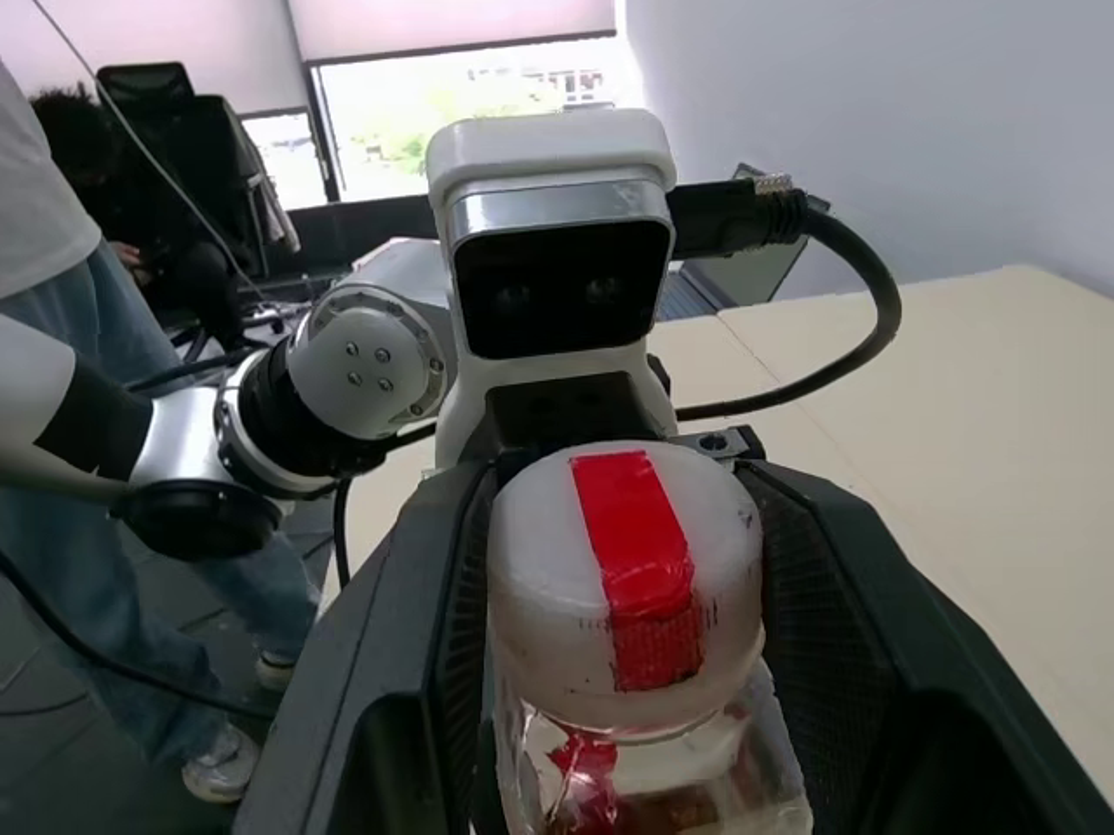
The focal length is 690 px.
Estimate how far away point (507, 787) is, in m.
0.114
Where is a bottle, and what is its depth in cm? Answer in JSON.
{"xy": [639, 722], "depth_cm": 8.5}
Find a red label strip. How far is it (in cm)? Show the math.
Position in the image: (636, 534)
Edge pixels: (619, 452), (666, 686)
Apparent span = √((666 - 619)² + (686 - 452)²) = 239 px
Actual span ≈ 3.1 cm
Depth = focal length × actual span / apparent span = 690 × 3.1 / 239 = 8.9 cm
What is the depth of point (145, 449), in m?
0.293
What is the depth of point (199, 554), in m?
0.301
